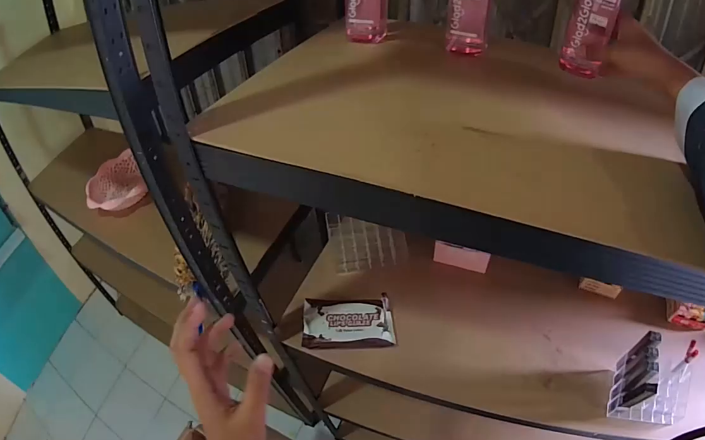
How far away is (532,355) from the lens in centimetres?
58.3

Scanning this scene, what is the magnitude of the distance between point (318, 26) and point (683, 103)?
2.001 feet

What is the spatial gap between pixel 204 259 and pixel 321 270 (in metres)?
0.238

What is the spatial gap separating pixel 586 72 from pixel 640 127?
97mm

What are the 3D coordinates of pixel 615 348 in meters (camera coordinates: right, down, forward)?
(0.475, 0.245, 0.568)

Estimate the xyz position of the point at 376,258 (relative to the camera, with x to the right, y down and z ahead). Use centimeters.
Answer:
(4.6, 7.6, 76.2)

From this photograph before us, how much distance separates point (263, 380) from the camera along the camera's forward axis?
0.286 metres

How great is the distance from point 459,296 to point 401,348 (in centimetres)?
14.9

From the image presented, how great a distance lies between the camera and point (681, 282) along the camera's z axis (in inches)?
8.96

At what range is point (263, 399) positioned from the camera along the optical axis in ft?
0.920

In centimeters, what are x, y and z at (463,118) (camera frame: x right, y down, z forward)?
(10.7, -10.0, 36.2)

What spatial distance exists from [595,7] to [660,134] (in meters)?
0.169

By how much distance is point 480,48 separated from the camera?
46.5cm

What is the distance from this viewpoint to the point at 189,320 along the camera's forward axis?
0.291 metres

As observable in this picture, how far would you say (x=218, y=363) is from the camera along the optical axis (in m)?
0.335

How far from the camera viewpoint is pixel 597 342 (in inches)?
22.91

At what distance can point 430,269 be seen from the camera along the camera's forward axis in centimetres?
73.2

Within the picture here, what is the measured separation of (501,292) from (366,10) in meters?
0.537
